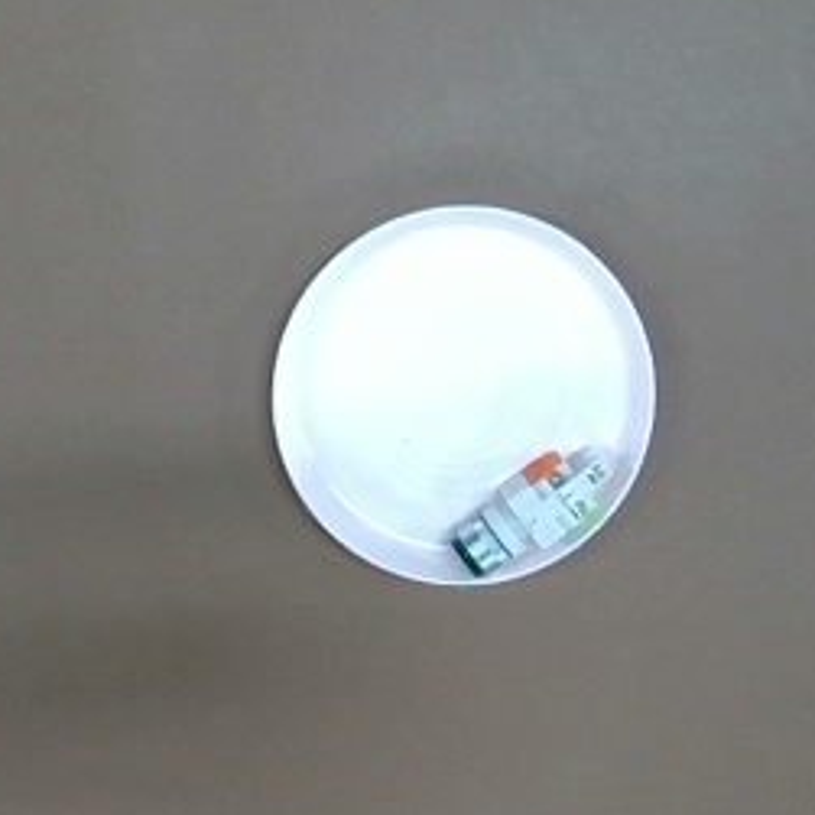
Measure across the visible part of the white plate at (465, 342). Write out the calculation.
True span ~ 18.4 cm
Opposite edges: (274, 396), (654, 396)
Apparent span = 654 - 274 = 380 px
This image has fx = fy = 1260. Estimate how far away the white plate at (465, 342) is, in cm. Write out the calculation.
Depth = focal length * true span / apparent span = 1260 * 18.4 / 380 = 61.0 cm
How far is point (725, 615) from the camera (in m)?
0.636
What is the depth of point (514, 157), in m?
0.609
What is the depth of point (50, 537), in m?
0.642
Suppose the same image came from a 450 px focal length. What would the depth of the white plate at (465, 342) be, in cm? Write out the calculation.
Depth = focal length * true span / apparent span = 450 * 18.4 / 380 = 21.8 cm
